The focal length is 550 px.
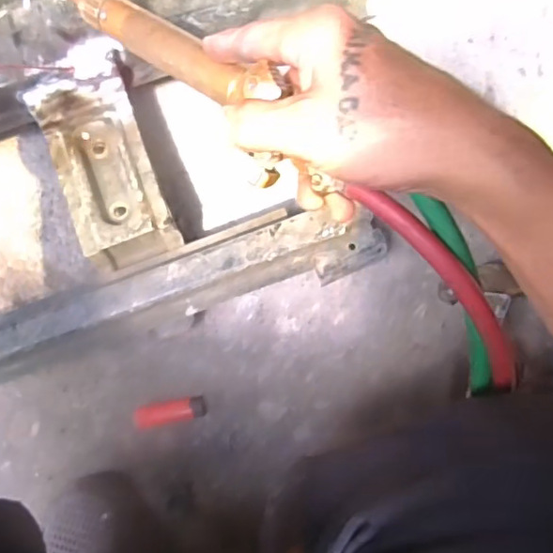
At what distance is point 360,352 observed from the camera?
24.62 inches

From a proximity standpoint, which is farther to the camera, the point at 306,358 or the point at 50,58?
the point at 306,358

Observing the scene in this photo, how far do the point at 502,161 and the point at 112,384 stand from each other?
49.3 centimetres

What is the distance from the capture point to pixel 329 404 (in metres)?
0.625

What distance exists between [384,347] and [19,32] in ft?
1.626

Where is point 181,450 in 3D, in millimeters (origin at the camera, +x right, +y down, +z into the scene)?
(-108, 199, 604)

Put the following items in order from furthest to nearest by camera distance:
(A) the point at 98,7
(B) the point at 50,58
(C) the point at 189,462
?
(C) the point at 189,462 → (B) the point at 50,58 → (A) the point at 98,7

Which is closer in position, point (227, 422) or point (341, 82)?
point (341, 82)

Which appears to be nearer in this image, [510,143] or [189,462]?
[510,143]

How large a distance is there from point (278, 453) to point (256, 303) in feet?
0.574

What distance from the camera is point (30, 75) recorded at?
530mm

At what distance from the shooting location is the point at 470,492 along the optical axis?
261mm

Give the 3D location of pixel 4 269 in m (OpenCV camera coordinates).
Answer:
(-0.312, -0.007, 0.609)

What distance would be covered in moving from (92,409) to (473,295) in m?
0.466

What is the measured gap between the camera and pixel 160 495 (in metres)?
0.599

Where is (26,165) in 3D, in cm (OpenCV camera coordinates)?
(-28.8, -12.7, 62.2)

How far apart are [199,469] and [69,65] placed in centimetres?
44.6

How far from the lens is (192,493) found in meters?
0.605

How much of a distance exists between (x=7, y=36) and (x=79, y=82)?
8.0 centimetres

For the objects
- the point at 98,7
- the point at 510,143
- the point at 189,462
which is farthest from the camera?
the point at 189,462

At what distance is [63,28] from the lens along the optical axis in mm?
535

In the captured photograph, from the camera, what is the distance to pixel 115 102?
559mm

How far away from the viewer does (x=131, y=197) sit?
53.9 centimetres
